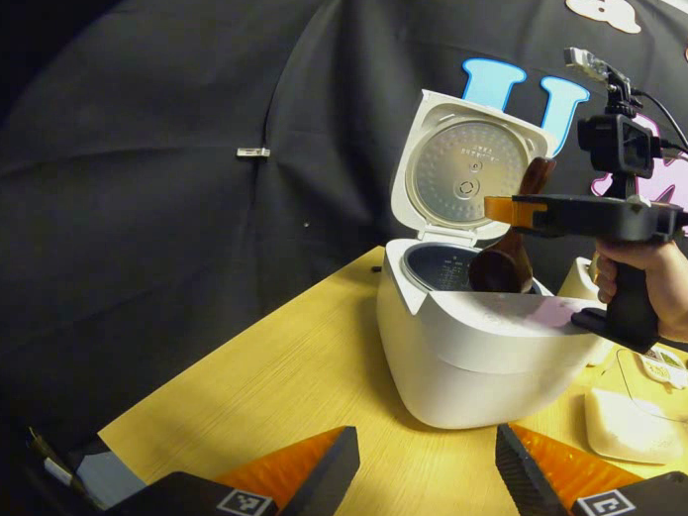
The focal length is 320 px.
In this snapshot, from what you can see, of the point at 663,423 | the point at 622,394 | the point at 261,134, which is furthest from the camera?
the point at 261,134

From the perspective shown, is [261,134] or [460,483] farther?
[261,134]

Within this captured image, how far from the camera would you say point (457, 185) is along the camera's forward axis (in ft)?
1.533

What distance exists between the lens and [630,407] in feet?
0.923

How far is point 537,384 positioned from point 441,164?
37.1 centimetres

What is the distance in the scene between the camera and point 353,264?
2.404ft

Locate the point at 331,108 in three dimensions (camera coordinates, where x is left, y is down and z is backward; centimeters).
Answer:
(6.1, -47.4, -80.4)

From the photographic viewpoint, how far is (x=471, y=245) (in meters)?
0.521

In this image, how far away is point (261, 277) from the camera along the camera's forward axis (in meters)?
0.991

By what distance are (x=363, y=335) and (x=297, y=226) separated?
54.7 cm

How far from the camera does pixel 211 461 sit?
0.787ft

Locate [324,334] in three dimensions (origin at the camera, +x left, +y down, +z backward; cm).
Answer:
(3.4, 13.1, -47.6)

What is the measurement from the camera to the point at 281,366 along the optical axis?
0.394 metres

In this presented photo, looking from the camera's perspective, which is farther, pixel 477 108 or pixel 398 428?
pixel 477 108

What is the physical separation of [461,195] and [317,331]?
1.099ft

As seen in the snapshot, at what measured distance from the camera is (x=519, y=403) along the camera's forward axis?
0.909 feet

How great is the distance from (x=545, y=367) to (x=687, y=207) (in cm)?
76.6

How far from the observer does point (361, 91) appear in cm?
75.5

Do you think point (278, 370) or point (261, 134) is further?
point (261, 134)

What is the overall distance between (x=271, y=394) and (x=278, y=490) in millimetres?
282

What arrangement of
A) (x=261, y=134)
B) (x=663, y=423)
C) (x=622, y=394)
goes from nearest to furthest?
(x=663, y=423) → (x=622, y=394) → (x=261, y=134)

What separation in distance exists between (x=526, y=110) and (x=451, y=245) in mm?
483

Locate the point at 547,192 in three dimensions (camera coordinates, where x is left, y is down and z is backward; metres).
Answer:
(-0.484, -0.198, -0.643)
